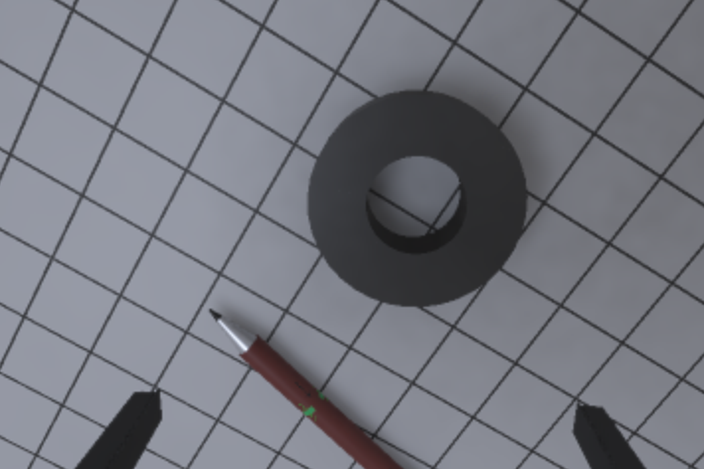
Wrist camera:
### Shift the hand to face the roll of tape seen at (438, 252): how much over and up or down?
Right by 0.022 meters, up by 0.027 meters.

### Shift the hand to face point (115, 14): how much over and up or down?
Left by 0.083 meters, up by 0.101 meters.

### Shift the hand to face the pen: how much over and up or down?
Left by 0.015 meters, down by 0.042 meters.

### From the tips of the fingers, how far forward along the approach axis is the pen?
Around 0.058 meters.

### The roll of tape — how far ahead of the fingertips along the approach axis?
Around 0.049 meters.

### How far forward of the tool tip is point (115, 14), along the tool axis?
Around 0.070 meters.

